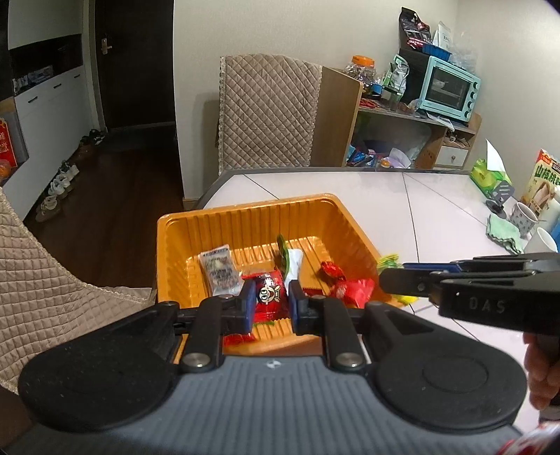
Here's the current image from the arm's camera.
greater camera distance (point (121, 296), point (155, 158)): Point (155, 158)
3D distance between point (334, 157) and point (323, 93): 0.35 m
depth reading for point (323, 93): 1.20 m
point (93, 73) depth from viewpoint: 1.97 m
